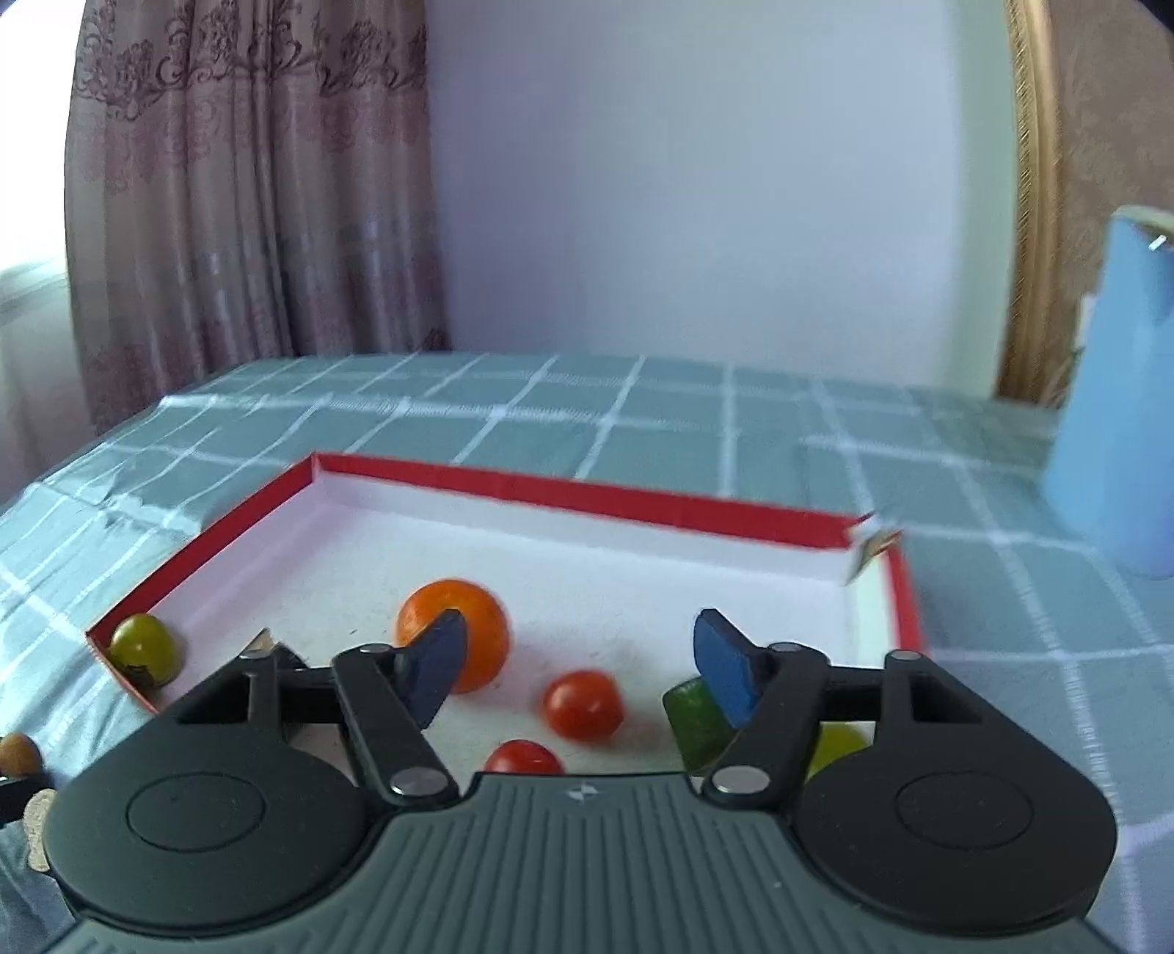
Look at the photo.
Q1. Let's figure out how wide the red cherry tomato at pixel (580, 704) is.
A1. 2.7 centimetres

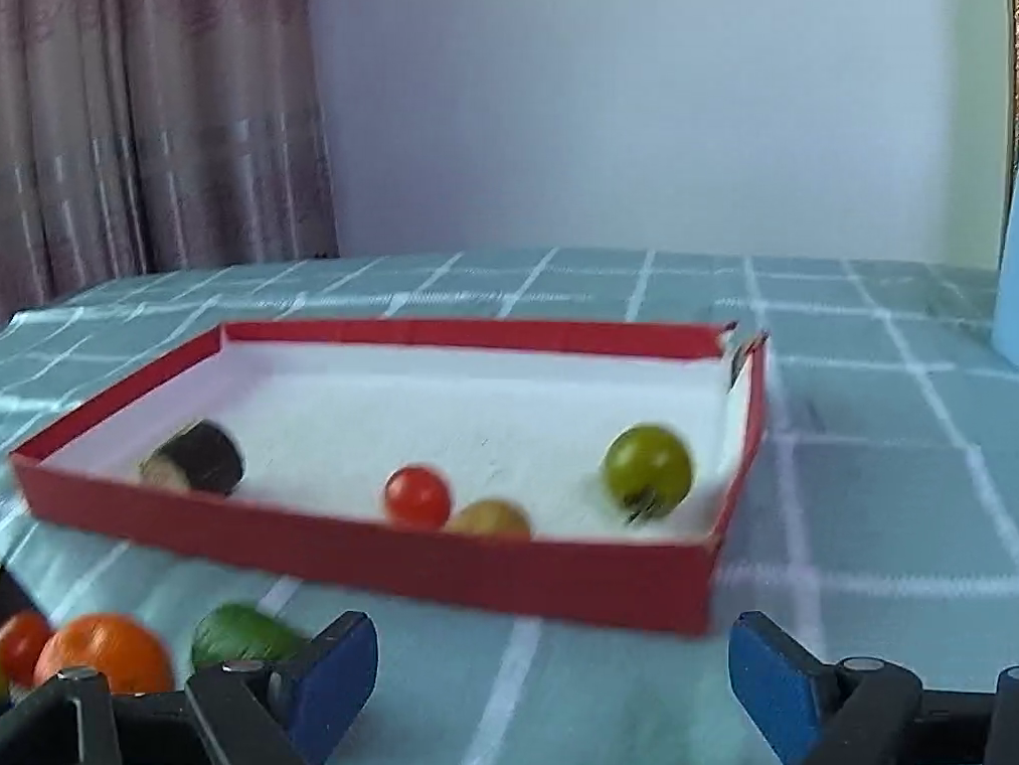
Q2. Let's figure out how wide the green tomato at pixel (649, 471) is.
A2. 3.1 centimetres

